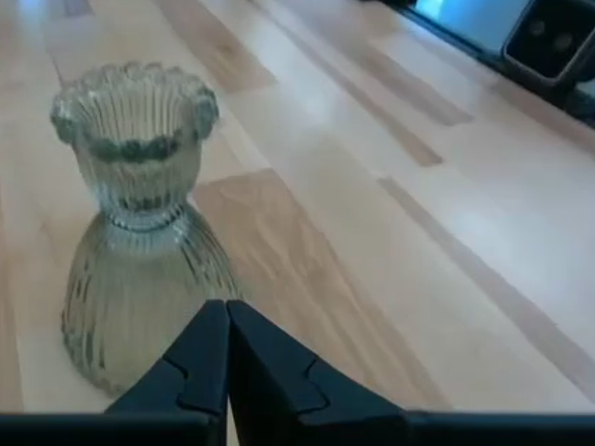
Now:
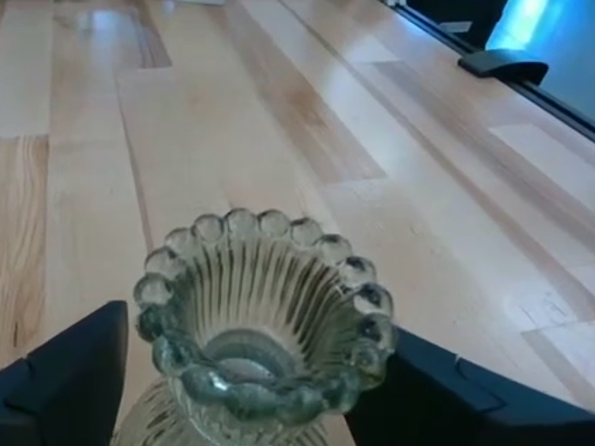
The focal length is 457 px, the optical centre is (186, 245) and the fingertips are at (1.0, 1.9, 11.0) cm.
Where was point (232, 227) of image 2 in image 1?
[108, 77]
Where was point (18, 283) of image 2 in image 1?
out of view
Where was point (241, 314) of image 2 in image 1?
[128, 131]
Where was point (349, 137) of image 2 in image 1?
[251, 57]
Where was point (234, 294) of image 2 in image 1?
[120, 121]
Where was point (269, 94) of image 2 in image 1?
[184, 34]
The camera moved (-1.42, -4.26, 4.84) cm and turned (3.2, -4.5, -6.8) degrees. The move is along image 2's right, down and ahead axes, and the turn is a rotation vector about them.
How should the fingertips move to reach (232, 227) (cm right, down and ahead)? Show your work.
Match in image 1: (108, 77)
Lens distortion: small
With the camera's turn undone = (108, 77) rotated by (-3.2, 4.5, 6.8) degrees = (164, 101)
Shift in y = 101 − 227 = -126 px
Pixels from centre = 101 − 245 = -144 px
Depth = (focal length × move down − pixels from centre × move ahead) / shift = (457 × (-4.26) − (-144) × 4.84) / (-126) = (-1946.82 − (-696.96)) / (-126) = -1249.86 / (-126) = 9.9 cm
Right of the camera = (x − centre x) × depth / focal length = (232 − 186) × 9.9 / 457 = 1.0 cm
Down from the camera = (y − centre y) × depth / focal length = (227 − 245) × 9.9 / 457 = -0.4 cm
Offset = (right, down, depth) − fingertips = (1.0, -0.4, 9.9) − (1.0, 1.9, 11.0) = (0.0, -2.3, -1.1) cm
Would closing now pinch that exact spot? no
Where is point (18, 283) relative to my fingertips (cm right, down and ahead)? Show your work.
Match in image 1: out of view, so can't triangulate
Depth by eye ≈ 19.3 cm
Right of the camera = (x − centre x) × depth / focal length = (18 − 186) × 19.3 / 457 = -7.1 cm
Down from the camera = (y − centre y) × depth / focal length = (283 − 245) × 19.3 / 457 = 1.6 cm
Offset = (right, down, depth) − fingertips = (-7.1, 1.6, 19.3) − (1.0, 1.9, 11.0) = (-8.1, -0.3, 8.3) cm
Would closing now pinch that exact spot? no
